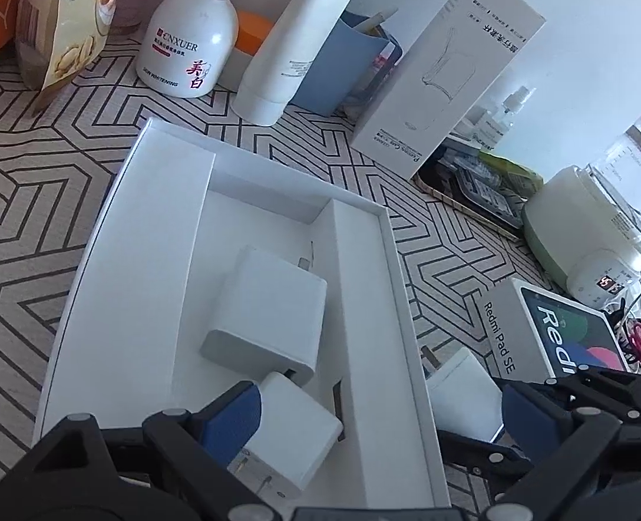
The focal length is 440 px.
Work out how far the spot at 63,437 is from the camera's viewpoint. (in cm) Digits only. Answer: 7.9
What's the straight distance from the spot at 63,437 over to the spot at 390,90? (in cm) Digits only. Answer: 37.2
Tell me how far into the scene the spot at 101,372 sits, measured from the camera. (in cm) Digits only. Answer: 14.3
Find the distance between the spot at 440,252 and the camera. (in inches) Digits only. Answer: 14.9
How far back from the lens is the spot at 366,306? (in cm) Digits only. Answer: 23.9
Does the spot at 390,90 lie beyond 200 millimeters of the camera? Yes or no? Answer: Yes.
